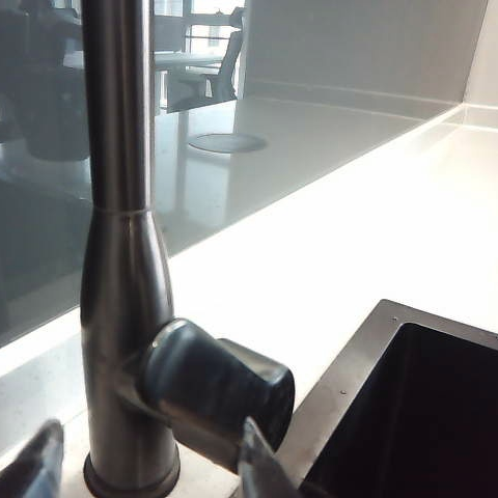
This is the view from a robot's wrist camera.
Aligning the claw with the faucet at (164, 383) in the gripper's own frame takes 0.1 in left and 1.7 in down.
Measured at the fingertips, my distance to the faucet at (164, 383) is 2.9 in.
